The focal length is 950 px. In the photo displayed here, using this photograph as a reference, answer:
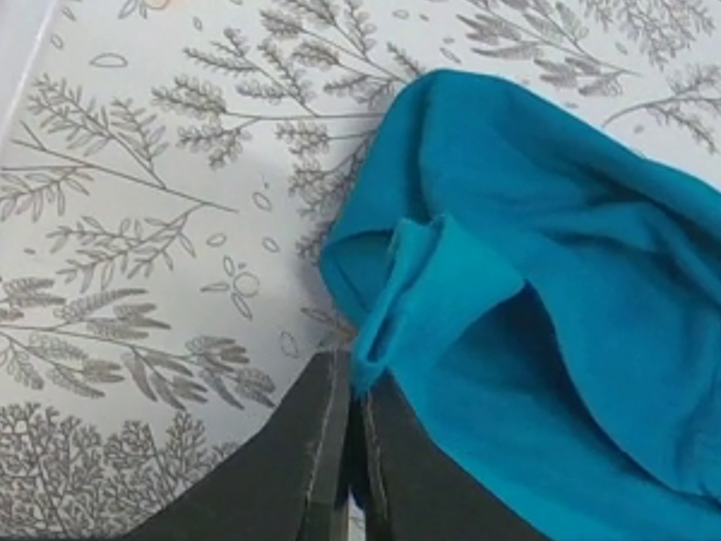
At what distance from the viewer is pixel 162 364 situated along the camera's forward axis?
0.981 ft

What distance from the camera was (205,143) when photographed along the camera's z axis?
318mm

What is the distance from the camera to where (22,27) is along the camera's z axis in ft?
0.665

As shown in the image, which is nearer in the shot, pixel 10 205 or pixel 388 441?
pixel 388 441

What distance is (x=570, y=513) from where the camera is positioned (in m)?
0.310

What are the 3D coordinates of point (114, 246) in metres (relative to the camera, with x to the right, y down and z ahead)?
(-0.079, -0.008, 0.302)

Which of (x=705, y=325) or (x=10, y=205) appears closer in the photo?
(x=10, y=205)

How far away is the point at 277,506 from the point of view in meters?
0.087

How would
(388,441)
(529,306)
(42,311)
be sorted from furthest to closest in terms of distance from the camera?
(529,306)
(42,311)
(388,441)

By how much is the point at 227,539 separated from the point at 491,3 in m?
0.315

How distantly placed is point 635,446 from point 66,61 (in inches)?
9.05

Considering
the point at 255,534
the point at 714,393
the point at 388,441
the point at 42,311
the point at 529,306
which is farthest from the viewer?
the point at 714,393

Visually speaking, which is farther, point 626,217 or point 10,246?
point 626,217

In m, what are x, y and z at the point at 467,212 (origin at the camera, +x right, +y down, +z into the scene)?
(0.037, -0.020, 0.323)

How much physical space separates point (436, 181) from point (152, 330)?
106 millimetres

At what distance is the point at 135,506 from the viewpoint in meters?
0.288

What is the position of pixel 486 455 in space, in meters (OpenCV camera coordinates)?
(0.041, 0.060, 0.308)

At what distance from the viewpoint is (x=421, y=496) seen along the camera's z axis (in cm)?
9.1

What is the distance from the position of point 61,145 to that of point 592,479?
0.680 ft

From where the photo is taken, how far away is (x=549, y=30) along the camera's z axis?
36.6cm

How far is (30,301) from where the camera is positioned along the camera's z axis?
11.48 inches

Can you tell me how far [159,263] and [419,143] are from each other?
97 millimetres

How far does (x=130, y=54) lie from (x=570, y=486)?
207 millimetres
